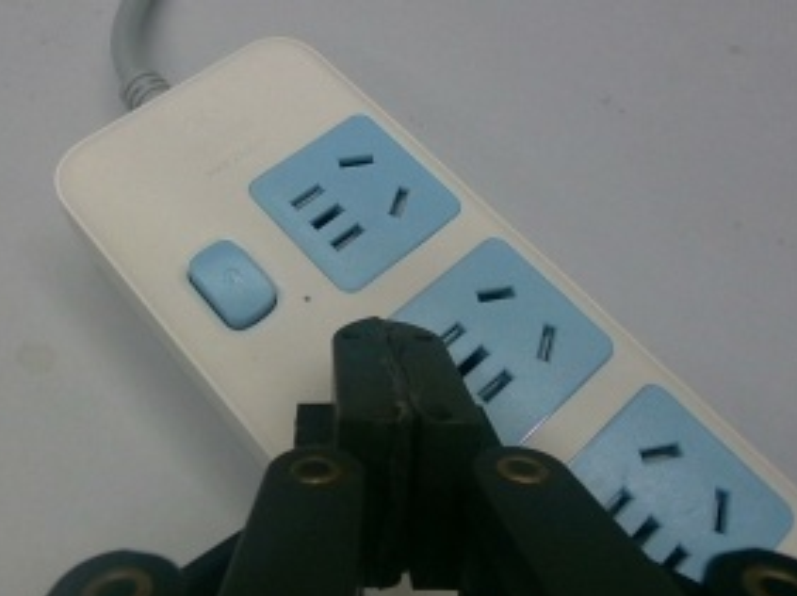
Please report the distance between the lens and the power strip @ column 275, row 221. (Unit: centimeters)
Approximately 12.7 centimeters.

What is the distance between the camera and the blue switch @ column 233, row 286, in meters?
Approximately 0.120 meters.

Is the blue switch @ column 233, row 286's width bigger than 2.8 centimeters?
No.

